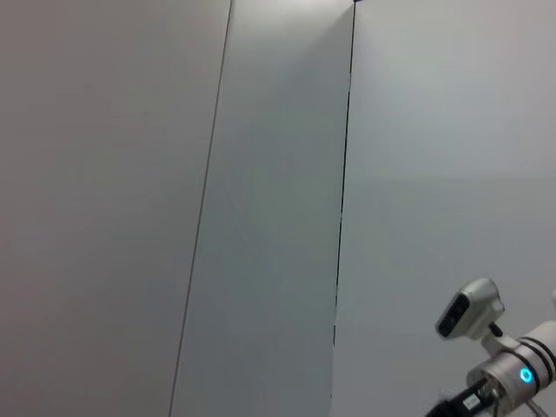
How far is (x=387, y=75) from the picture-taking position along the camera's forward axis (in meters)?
1.100

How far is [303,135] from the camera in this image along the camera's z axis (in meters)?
0.941

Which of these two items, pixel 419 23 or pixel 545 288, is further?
pixel 419 23

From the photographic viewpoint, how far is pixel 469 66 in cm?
102.1

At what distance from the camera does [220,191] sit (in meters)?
0.720

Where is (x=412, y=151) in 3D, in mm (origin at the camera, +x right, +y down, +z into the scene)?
(271, -115, 1029)

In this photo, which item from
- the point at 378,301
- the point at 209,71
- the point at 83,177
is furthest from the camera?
the point at 378,301

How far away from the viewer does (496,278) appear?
2.926 feet

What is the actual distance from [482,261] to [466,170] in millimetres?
172

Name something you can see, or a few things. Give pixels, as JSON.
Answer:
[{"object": "stand", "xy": [474, 316]}]

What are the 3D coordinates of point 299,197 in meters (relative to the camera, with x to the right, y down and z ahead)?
(0.046, -0.023, 0.912)

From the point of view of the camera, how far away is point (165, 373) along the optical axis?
1.995 ft

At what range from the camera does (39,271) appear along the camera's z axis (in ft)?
1.562

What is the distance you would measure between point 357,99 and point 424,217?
300 mm

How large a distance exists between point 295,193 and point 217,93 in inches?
9.73

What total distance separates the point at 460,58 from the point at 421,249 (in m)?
0.385

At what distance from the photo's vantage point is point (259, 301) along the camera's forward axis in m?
0.786

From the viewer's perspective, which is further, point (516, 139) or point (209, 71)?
point (516, 139)
